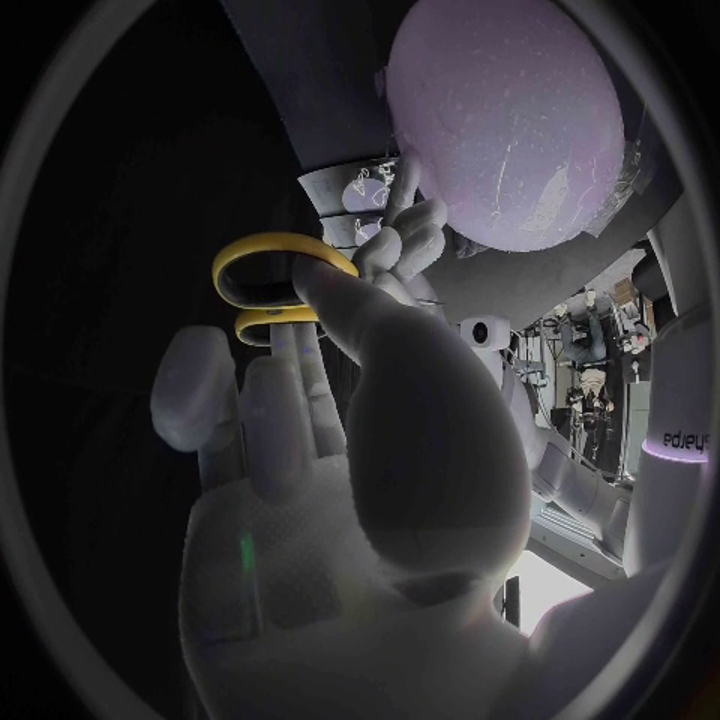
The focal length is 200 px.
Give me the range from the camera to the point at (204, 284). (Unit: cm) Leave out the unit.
39.9
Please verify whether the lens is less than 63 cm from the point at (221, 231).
Yes
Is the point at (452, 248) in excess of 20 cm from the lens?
Yes
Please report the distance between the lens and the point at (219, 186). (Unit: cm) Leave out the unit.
37.9
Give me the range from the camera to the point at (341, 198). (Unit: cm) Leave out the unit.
28.5
